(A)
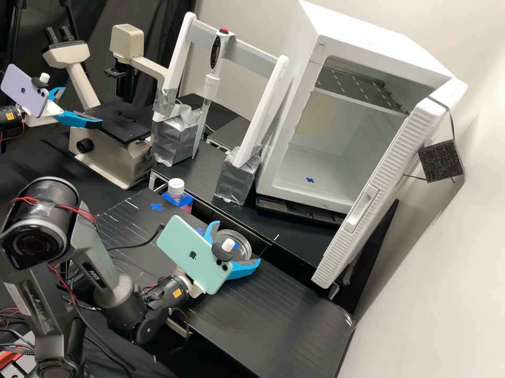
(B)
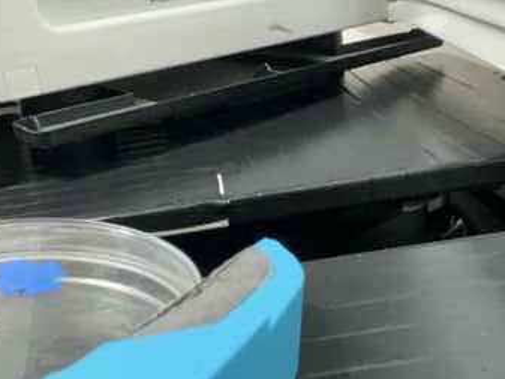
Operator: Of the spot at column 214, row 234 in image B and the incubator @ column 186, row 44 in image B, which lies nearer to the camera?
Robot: the spot at column 214, row 234 in image B
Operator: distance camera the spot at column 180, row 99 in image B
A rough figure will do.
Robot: 383 millimeters
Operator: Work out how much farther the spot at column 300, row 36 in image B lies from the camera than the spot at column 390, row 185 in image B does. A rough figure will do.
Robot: 176 millimeters
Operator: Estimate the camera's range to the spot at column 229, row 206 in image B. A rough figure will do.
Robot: 301 millimeters
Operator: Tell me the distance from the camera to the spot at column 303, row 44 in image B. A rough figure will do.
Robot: 511 millimeters
